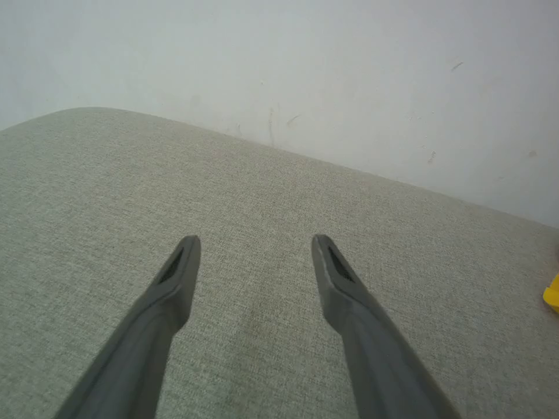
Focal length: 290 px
The scene depth at the surface at (308,363) is 143 millimeters.
When the surface at (354,32) and the surface at (441,157) are compared by camera distance, the farther is the surface at (441,157).
Out of the surface at (17,271) and the surface at (505,297), closest to the camera is the surface at (17,271).
The Euclidean distance from the surface at (308,363) to the surface at (441,157) measures 408 millimeters.
